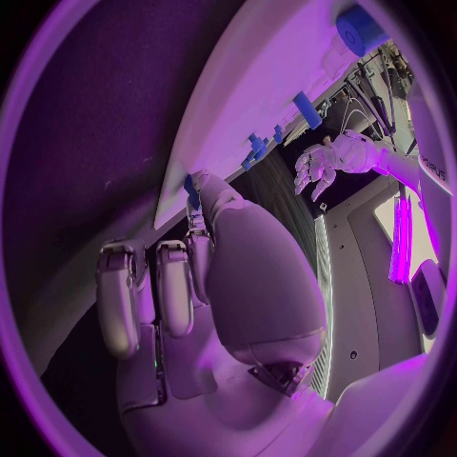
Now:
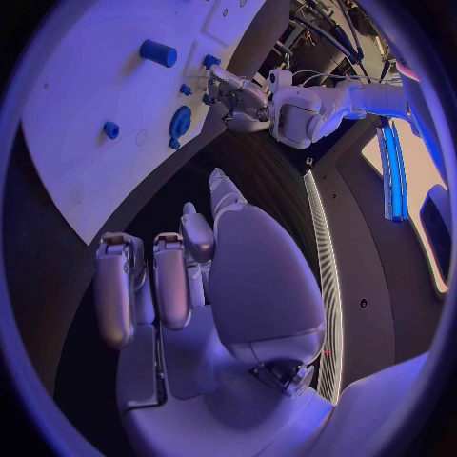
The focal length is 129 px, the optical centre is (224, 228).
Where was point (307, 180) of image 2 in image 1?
[318, 224]
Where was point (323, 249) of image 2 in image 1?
[324, 293]
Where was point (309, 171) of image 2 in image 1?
[321, 216]
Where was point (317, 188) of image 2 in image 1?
[326, 235]
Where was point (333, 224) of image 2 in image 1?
[336, 273]
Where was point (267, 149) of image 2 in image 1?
[287, 184]
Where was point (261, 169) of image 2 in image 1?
[281, 203]
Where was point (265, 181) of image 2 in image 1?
[282, 215]
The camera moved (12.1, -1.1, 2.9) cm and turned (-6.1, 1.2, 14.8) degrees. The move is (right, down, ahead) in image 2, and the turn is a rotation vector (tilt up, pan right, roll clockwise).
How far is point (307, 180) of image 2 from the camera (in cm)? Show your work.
Match in image 1: (318, 224)
Lens distortion: too large to triangulate
Estimated depth ≈ 250.2 cm
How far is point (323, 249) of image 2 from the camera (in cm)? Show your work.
Match in image 1: (324, 293)
Lens distortion: too large to triangulate
Estimated depth ≈ 147.7 cm
